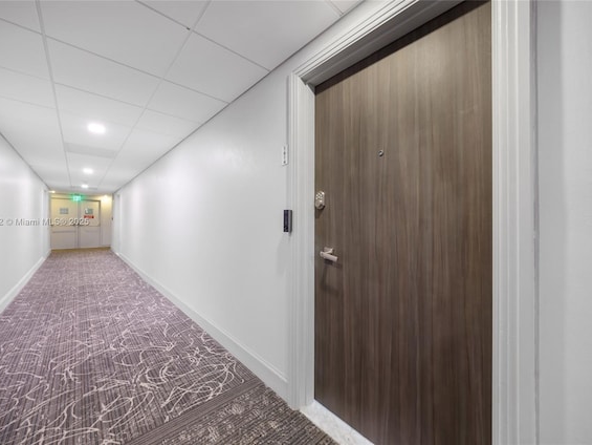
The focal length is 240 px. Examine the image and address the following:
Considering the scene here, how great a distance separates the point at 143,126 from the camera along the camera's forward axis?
2.86m

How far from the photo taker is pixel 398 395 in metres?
1.20

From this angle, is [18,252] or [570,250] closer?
[570,250]

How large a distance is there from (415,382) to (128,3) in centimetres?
242

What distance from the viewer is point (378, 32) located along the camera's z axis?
1.21m

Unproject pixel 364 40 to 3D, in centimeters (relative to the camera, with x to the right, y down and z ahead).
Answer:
(36, -96, 126)

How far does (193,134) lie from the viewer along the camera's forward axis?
10.0 feet

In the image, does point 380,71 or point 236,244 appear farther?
point 236,244

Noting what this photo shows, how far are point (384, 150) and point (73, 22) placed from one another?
1.92 metres

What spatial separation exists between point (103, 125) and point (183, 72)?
1.74m

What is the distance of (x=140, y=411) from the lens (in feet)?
4.87

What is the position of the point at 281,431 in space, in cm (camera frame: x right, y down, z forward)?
(-9, 122, 138)

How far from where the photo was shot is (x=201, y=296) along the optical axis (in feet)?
9.09

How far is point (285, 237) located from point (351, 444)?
4.04 ft

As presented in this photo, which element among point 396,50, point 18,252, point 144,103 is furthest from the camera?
point 18,252

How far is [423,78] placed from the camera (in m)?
1.13

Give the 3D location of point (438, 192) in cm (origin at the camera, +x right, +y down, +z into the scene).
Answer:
(64, -13, 109)

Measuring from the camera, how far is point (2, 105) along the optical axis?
231 centimetres

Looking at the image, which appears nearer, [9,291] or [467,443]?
[467,443]

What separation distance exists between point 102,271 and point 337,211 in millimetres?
6553

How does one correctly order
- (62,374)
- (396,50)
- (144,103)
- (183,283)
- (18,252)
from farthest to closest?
(18,252) > (183,283) > (144,103) > (62,374) > (396,50)

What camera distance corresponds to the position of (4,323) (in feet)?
8.84

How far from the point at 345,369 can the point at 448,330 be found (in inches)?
26.5
